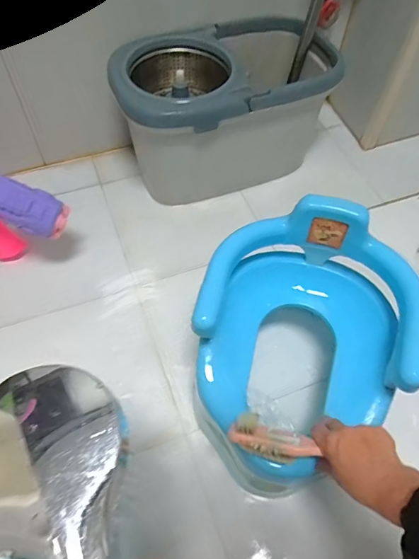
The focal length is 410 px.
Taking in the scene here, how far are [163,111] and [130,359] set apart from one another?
17.22 inches

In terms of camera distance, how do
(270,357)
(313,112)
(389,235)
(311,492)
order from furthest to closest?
(389,235) → (313,112) → (270,357) → (311,492)

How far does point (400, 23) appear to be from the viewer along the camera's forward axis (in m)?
0.845

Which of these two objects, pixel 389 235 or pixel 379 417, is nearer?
pixel 379 417

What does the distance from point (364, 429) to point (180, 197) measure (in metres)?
0.603

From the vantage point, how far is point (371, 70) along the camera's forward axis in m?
0.965

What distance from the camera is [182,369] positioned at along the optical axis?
0.722 m

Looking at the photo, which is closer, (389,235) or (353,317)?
(353,317)

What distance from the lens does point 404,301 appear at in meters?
0.548

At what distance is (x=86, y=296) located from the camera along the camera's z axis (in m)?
0.805

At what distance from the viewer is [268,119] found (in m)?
0.842

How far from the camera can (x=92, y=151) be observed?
3.338 ft

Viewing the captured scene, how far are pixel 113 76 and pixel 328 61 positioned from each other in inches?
16.83

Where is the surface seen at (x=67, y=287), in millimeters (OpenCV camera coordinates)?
(-277, 16, 811)

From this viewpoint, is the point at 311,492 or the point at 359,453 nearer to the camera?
the point at 359,453

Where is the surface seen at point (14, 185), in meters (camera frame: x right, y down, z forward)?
(-0.310, -0.150, 0.660)

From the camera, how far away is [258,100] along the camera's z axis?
0.743 m

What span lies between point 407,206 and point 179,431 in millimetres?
740

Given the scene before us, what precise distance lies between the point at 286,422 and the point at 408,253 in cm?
59.4

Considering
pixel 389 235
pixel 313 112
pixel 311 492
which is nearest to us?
pixel 311 492

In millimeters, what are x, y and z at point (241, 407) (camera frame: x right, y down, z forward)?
(44, 175, 569)

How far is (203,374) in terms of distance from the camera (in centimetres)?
58.1

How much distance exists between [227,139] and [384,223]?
1.549ft
